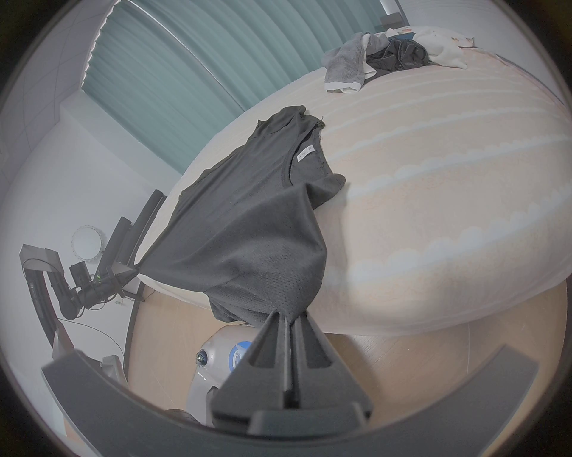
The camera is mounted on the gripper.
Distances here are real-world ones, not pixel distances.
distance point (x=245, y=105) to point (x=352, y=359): 205 cm.
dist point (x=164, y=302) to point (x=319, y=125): 176 cm.
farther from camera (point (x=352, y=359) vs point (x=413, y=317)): Point (x=352, y=359).
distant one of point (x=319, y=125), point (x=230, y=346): Point (x=230, y=346).
